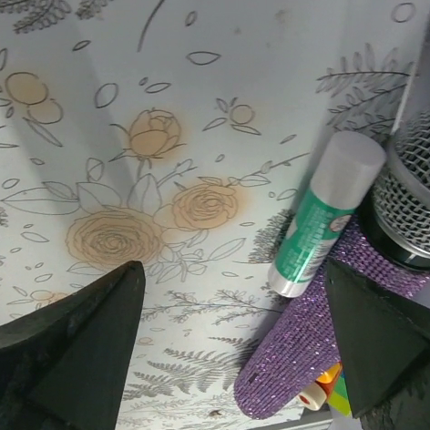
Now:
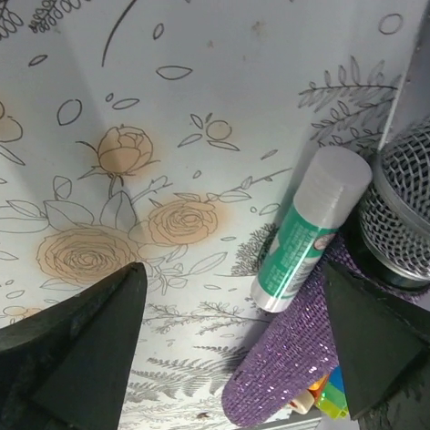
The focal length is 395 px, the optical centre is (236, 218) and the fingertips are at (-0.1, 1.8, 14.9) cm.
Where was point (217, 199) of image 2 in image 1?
[238, 183]
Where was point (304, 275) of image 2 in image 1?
[320, 258]
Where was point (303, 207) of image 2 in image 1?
[320, 189]
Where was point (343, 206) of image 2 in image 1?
[359, 188]
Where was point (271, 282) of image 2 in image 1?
[288, 266]
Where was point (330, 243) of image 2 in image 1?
[346, 225]
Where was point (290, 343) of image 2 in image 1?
[302, 334]
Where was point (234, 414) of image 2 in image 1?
[246, 412]
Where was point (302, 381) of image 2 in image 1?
[314, 371]
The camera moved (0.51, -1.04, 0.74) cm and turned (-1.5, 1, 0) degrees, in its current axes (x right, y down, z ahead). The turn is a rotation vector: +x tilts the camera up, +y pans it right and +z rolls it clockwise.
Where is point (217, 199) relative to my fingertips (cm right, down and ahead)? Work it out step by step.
In image 1: (238, 183)
Lens distortion: small
With the camera's turn undone = (238, 183) rotated by (1.5, -1, 0) degrees = (231, 173)
Disparity in y = 173 - 199 = -26 px
Pixels from centre = 173 - 218 = -45 px
Depth = (focal length * move down - pixels from centre * move ahead) / disparity = (395 * (-1.04) - (-45) * 0.74) / (-26) = (-410.8 - (-33.3)) / (-26) = -377.5 / (-26) = 14.5 cm
Right of the camera = (x - centre x) * depth / focal length = (217 - 236) * 14.5 / 395 = -0.7 cm
Down from the camera = (y - centre y) * depth / focal length = (199 - 218) * 14.5 / 395 = -0.7 cm
Offset = (right, down, depth) - fingertips = (-0.7, -0.7, 14.5) - (-0.1, 1.8, 14.9) = (-0.6, -2.5, -0.4) cm
Between the fingers? no
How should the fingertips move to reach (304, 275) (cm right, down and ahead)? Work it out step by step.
In image 1: (320, 258)
Lens distortion: small
With the camera's turn undone = (320, 258) rotated by (1.5, -1, 0) degrees = (313, 247)
Disparity in y = 247 - 275 = -28 px
Pixels from centre = 247 - 218 = 29 px
Depth = (focal length * move down - pixels from centre * move ahead) / disparity = (395 * (-1.04) - 29 * 0.74) / (-28) = (-410.8 - 21.46) / (-28) = -432.26 / (-28) = 15.4 cm
Right of the camera = (x - centre x) * depth / focal length = (304 - 236) * 15.4 / 395 = 2.7 cm
Down from the camera = (y - centre y) * depth / focal length = (275 - 218) * 15.4 / 395 = 2.2 cm
Offset = (right, down, depth) - fingertips = (2.7, 2.2, 15.4) - (-0.1, 1.8, 14.9) = (2.8, 0.4, 0.5) cm
Between the fingers? maybe
